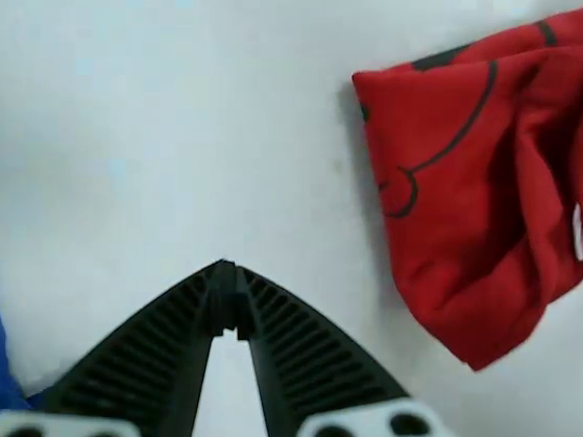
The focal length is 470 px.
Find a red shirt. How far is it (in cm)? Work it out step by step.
Pixel: (478, 198)
Edge pixels: (472, 43), (532, 331)
Size in pixels = sqrt((532 - 472)^2 + (331 - 43)^2) = 294 px
Physical size: about 12.1 cm
Distance from the camera = focal length * physical size / size in pixels = 470 * 12.1 / 294 = 19.3 cm
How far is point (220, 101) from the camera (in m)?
0.21
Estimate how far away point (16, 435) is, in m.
0.07
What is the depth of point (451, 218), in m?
0.21
